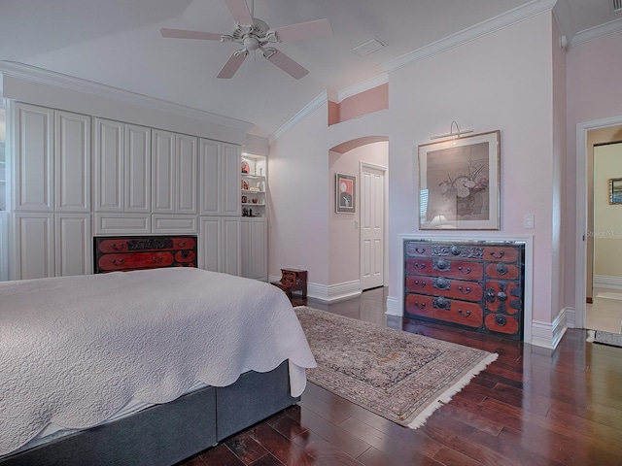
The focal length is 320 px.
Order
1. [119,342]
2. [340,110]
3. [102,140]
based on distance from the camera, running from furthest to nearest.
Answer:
1. [340,110]
2. [102,140]
3. [119,342]

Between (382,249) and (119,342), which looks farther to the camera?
(382,249)

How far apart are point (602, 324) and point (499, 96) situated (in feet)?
8.84

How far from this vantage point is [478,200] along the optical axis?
3.29 meters

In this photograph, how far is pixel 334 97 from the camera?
479 cm

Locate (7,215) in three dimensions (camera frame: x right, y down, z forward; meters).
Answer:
(-3.24, -0.19, 3.38)

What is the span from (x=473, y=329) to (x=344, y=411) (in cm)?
204

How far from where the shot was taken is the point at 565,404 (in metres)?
1.89

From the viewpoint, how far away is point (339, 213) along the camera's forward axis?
192 inches

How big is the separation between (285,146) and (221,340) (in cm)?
452

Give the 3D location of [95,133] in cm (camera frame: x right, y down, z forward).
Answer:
(-262, -121, 386)

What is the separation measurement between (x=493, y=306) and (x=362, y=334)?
1.34m

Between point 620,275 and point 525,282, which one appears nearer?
point 525,282

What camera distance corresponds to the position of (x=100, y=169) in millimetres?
3893

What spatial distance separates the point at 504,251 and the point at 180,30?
3400 millimetres

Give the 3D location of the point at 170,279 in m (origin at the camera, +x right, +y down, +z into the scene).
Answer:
(-0.95, 0.31, 2.15)

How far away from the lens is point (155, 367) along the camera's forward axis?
1297mm

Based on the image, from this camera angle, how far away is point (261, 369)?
1.63m

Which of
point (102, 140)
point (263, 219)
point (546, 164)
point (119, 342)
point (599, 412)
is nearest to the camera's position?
point (119, 342)

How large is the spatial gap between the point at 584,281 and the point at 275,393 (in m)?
3.48

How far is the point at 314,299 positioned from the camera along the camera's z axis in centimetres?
478

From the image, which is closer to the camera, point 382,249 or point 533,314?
point 533,314

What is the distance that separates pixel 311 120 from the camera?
197 inches
